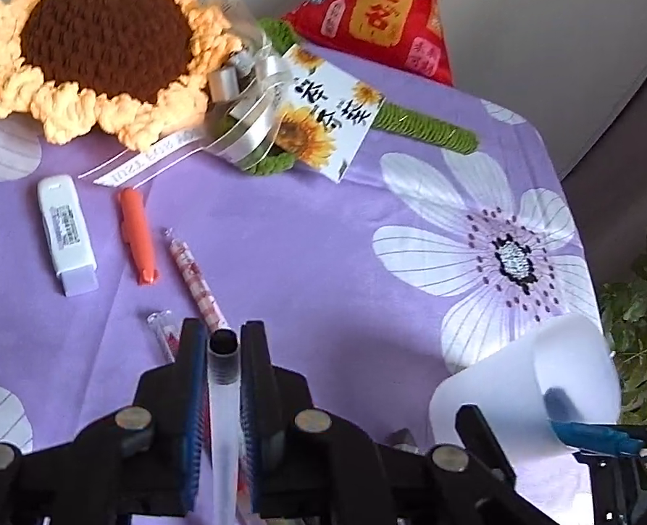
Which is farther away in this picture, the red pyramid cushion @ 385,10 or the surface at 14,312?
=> The red pyramid cushion @ 385,10.
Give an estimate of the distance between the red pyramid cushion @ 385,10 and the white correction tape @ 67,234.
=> 39.9 cm.
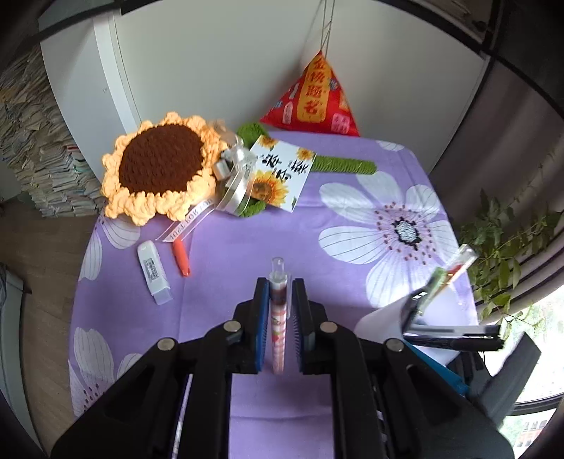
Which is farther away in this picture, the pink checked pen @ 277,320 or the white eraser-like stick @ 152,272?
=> The white eraser-like stick.
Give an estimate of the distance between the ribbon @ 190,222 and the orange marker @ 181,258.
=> 4.3 cm.
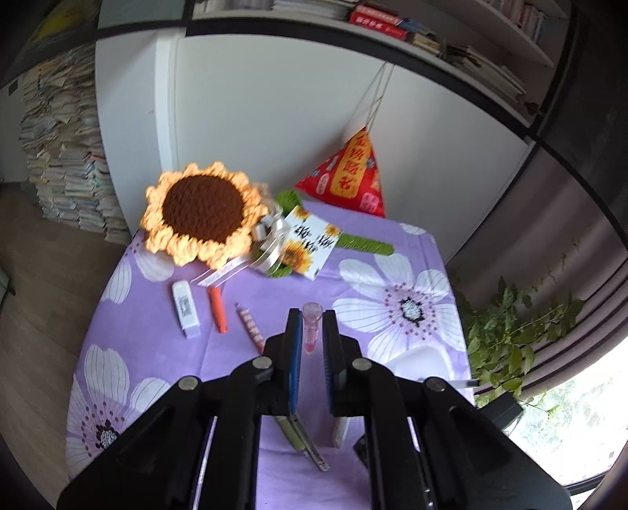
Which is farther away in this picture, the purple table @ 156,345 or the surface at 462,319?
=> The surface at 462,319.
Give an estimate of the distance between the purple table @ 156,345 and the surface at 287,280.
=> 20.1 cm.
